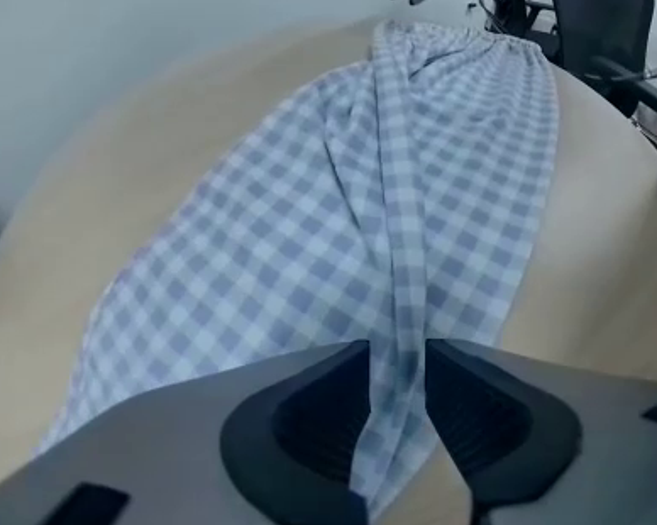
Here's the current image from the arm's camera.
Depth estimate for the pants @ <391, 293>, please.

The pants @ <391, 293> is at a depth of 13.2 cm.

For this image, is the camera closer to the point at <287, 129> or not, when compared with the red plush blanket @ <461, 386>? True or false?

No red plush blanket in view, so I can't say.

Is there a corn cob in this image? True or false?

false

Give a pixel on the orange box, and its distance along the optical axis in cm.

There isn't an orange box in this view.

